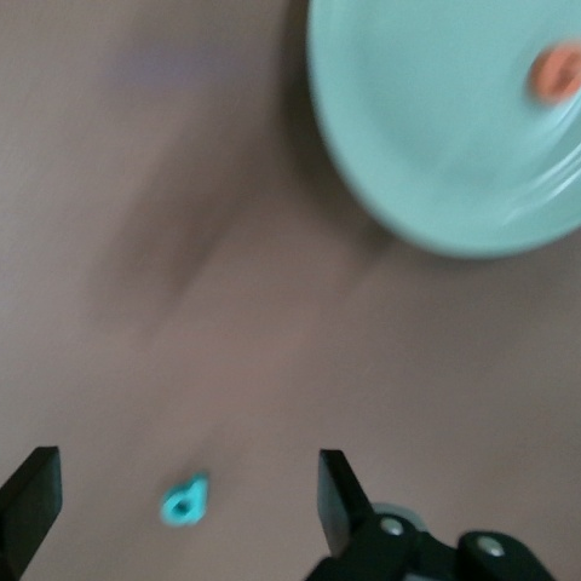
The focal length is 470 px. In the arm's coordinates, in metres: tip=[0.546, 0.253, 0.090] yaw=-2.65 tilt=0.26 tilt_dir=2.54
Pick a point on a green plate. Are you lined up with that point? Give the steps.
Green plate: pixel (478, 170)
Going straight down, the gripper lands at: (180, 345)
Error right in the image ≈ 0.150 m
Error up in the image ≈ 0.089 m
Image right, in the arm's axes = (cos(yaw), sin(yaw)) = (cos(-2.65), sin(-2.65)) = (-0.882, -0.472)
Image up, in the arm's axes = (-sin(yaw), cos(yaw)) = (0.472, -0.882)
Move = error right × image right + error up × image up = 0.150 × (-0.882, -0.472) + 0.089 × (0.472, -0.882) = (-0.090, -0.149) m
New position = tip + move = (0.546, 0.253) + (-0.090, -0.149) = (0.456, 0.104) m
Length of the move = √((-0.090)² + (-0.149)²) = 0.174 m
Lined up (within 0.02 m)? 0.174 ≥ 0.02, so no
